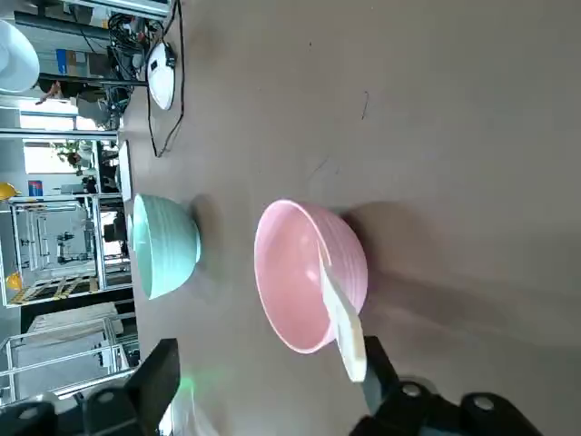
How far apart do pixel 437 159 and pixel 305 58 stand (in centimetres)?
17.6

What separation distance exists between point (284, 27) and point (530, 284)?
31.6 centimetres

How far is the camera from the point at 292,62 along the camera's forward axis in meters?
0.348

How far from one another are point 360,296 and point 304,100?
0.633ft

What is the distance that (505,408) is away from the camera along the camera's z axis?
3.49 inches

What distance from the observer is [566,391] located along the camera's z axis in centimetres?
16.9

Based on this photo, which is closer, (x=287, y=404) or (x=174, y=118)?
(x=287, y=404)

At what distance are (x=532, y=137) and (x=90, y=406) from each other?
8.32 inches

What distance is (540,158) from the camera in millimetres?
170

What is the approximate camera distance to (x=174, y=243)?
604 millimetres

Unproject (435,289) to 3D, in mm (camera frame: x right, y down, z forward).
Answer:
(93, 45, 228)

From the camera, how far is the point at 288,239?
0.324 meters

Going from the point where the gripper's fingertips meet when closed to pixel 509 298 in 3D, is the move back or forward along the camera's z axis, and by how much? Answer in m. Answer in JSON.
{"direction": "forward", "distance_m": 0.033}

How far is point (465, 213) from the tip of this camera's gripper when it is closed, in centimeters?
13.5

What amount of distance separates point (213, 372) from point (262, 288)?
1.415 feet

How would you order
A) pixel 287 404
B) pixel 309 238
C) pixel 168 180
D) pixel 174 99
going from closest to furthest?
pixel 309 238, pixel 287 404, pixel 174 99, pixel 168 180

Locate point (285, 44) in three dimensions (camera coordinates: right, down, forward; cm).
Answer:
(-0.6, -17.8, 35.6)

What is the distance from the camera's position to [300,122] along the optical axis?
13.65 inches

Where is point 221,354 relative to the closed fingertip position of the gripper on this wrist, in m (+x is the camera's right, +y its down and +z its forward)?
(-0.117, 0.185, 0.465)

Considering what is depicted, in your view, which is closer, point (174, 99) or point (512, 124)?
point (512, 124)

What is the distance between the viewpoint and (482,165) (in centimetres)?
19.5

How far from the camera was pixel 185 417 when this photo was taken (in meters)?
0.909

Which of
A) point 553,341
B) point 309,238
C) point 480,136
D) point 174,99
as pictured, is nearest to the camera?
point 553,341

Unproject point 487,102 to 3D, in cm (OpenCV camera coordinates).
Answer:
(10.6, -6.4, 19.0)

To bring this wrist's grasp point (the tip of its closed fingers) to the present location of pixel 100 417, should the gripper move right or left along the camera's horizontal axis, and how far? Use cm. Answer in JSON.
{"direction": "left", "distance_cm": 4.1}

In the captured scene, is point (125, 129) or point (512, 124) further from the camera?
point (125, 129)

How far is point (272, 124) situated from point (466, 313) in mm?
276
